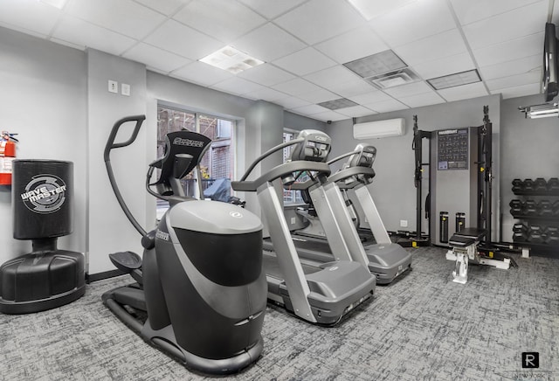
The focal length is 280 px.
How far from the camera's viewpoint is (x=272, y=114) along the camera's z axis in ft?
18.3

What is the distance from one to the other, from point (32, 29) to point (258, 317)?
3.57 meters

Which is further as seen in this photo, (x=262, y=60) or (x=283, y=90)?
(x=283, y=90)

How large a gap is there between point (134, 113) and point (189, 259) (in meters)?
2.77

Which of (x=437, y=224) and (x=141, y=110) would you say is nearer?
(x=141, y=110)

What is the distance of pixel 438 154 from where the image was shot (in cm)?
514

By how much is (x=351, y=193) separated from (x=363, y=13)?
195 inches

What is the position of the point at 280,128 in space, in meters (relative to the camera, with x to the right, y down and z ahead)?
(0.03, -1.25, 5.79)

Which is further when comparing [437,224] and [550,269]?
[437,224]

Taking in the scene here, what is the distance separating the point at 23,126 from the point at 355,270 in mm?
3702

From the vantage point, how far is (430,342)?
2.06m

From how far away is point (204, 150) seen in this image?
95.3 inches

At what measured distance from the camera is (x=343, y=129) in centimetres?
715

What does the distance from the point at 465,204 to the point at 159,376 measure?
16.6 feet

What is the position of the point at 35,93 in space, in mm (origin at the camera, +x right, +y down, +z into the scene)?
(-2622, -1037, 3053)

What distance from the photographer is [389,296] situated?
293 cm

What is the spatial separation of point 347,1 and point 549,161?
15.7 ft

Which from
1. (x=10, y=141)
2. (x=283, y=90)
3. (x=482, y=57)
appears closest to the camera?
(x=10, y=141)

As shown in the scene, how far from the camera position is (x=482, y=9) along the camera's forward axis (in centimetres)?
256

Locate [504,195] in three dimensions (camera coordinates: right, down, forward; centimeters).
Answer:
(412, 9, 521)

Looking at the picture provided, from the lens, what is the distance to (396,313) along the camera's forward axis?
8.36 ft

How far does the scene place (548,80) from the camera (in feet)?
8.25

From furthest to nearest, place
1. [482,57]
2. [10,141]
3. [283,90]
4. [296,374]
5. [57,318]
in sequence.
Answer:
[283,90]
[482,57]
[10,141]
[57,318]
[296,374]
